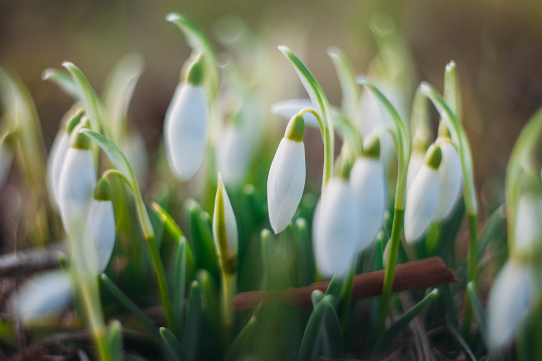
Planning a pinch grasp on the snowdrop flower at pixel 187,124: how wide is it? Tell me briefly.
About 1.2 centimetres across.
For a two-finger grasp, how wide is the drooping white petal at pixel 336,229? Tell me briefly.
Roughly 1.0 centimetres.
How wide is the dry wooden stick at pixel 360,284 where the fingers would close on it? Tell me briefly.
0.6 centimetres
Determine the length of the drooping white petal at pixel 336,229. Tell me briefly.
close to 2.1 centimetres
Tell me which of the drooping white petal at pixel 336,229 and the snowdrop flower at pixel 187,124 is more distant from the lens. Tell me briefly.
The snowdrop flower, it's more distant.
